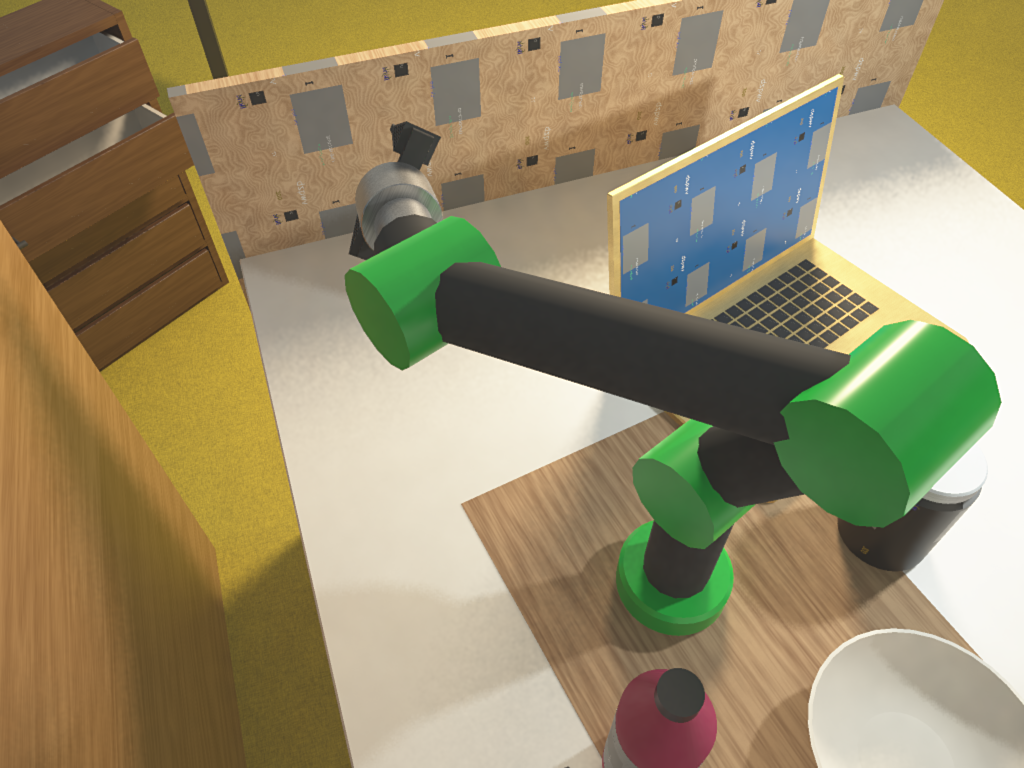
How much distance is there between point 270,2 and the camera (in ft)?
9.62

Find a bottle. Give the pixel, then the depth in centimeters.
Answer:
(661,722), 50.1 centimeters

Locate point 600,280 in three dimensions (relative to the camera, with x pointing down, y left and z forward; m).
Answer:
(-0.131, -0.112, 0.992)

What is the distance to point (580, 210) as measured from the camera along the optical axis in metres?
1.08

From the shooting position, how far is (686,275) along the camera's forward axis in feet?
2.91

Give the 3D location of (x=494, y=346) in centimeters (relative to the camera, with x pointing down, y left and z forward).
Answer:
(-2.4, 1.1, 50.6)

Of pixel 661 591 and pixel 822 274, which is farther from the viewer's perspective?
pixel 822 274

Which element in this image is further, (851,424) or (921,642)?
(921,642)

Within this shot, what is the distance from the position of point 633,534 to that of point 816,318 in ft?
1.27

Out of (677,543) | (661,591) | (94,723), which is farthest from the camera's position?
(94,723)

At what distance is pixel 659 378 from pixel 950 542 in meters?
0.49

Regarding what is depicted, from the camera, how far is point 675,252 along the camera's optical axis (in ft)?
2.79

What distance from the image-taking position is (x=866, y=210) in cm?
107.5

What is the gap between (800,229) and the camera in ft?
3.25

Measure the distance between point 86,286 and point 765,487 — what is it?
159.9 centimetres

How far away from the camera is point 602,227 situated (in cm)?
105.6

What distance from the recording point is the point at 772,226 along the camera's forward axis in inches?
37.22

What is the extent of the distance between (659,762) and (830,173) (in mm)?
903
